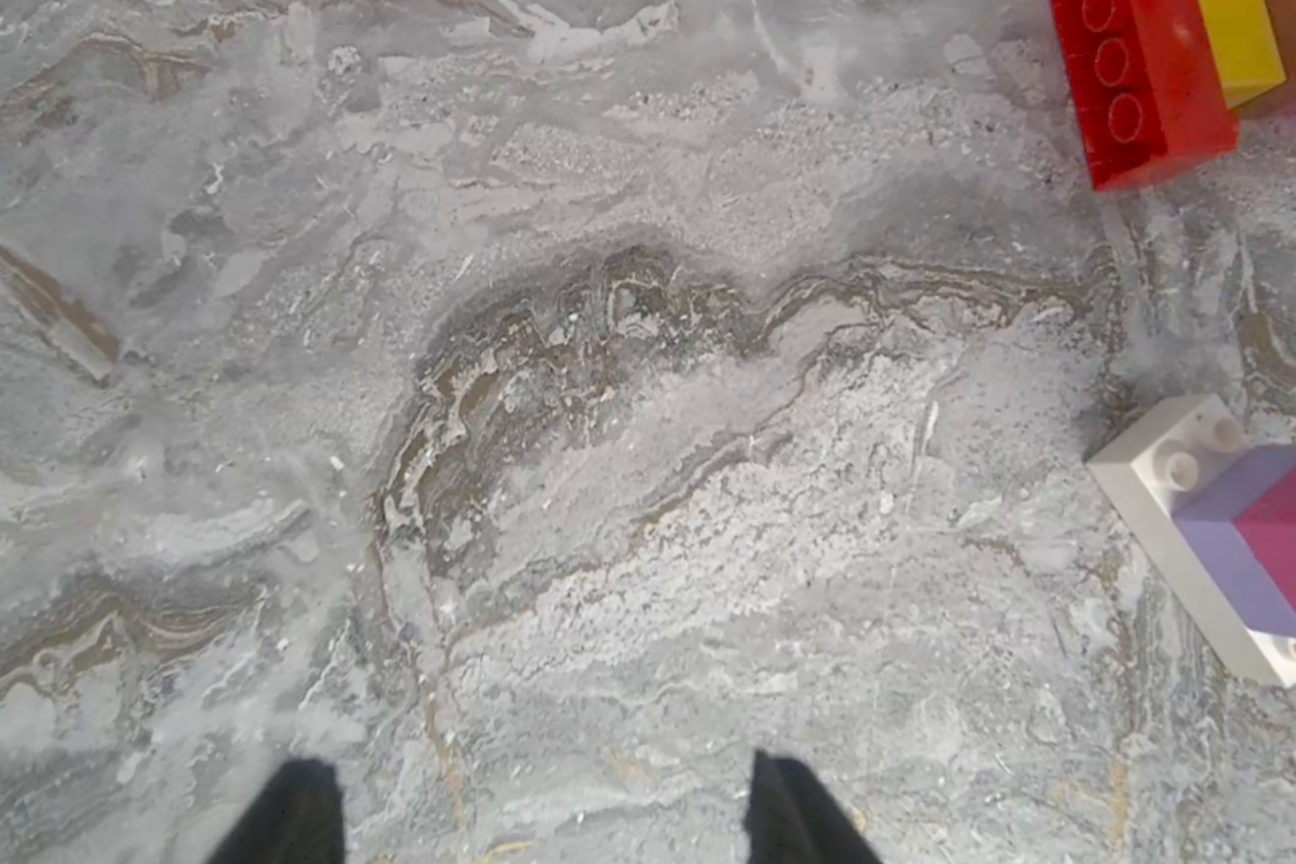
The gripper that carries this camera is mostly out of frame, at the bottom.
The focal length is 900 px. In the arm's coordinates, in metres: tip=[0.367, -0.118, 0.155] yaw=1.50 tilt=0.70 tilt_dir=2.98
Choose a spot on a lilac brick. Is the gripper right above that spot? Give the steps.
Lilac brick: pixel (1206, 512)
Spot straight below the gripper: (509, 643)
Offset right in the image ≈ 0.173 m
Offset up in the image ≈ 0.029 m
Image right, in the arm's axes = (cos(yaw), sin(yaw)) = (cos(1.50), sin(1.50)) = (0.071, 0.997)
Image up, in the arm's axes = (-sin(yaw), cos(yaw)) = (-0.997, 0.071)
Move = offset right · image right + offset up · image up = 0.173 · (0.071, 0.997) + 0.029 · (-0.997, 0.071) = (-0.017, 0.175) m
New position = tip + move = (0.367, -0.118) + (-0.017, 0.175) = (0.350, 0.057) m
Distance to move = √((-0.017)² + 0.175²) = 0.176 m
Lined up (within 0.02 m)? 0.176 ≥ 0.02, so no
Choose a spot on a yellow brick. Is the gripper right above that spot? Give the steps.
Yellow brick: pixel (1233, 4)
Spot straight below the gripper: (509, 643)
Offset right in the image ≈ 0.197 m
Offset up in the image ≈ 0.157 m
Image right, in the arm's axes = (cos(yaw), sin(yaw)) = (cos(1.50), sin(1.50)) = (0.071, 0.997)
Image up, in the arm's axes = (-sin(yaw), cos(yaw)) = (-0.997, 0.071)
Move = offset right · image right + offset up · image up = 0.197 · (0.071, 0.997) + 0.157 · (-0.997, 0.071) = (-0.143, 0.208) m
New position = tip + move = (0.367, -0.118) + (-0.143, 0.208) = (0.224, 0.090) m
Distance to move = √((-0.143)² + 0.208²) = 0.252 m
Lined up (within 0.02 m)? 0.252 ≥ 0.02, so no
